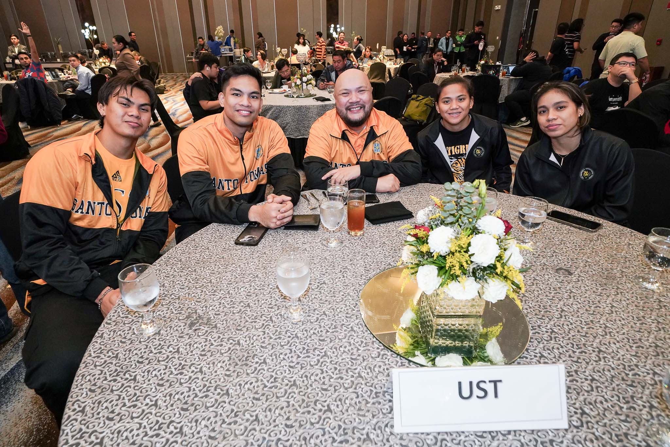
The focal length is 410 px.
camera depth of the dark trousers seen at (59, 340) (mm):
1031
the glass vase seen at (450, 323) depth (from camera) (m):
0.730
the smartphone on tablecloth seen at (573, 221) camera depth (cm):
119.7
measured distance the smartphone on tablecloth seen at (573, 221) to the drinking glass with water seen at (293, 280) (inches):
34.3
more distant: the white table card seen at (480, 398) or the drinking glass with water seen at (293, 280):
drinking glass with water
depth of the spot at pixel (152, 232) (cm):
140.6
